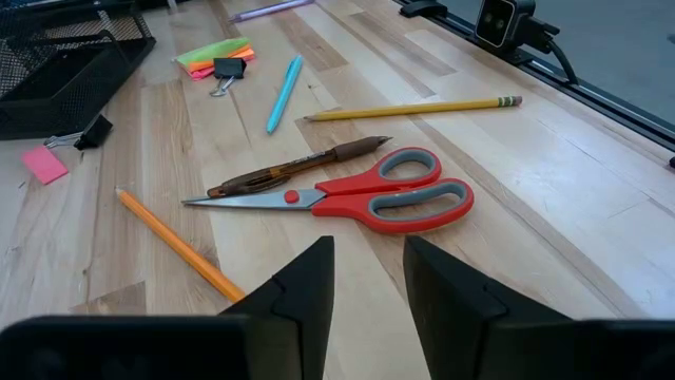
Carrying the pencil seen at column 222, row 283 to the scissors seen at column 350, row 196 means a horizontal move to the right in the frame.
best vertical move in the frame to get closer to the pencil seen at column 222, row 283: down
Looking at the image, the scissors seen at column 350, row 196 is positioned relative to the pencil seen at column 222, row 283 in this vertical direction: up.
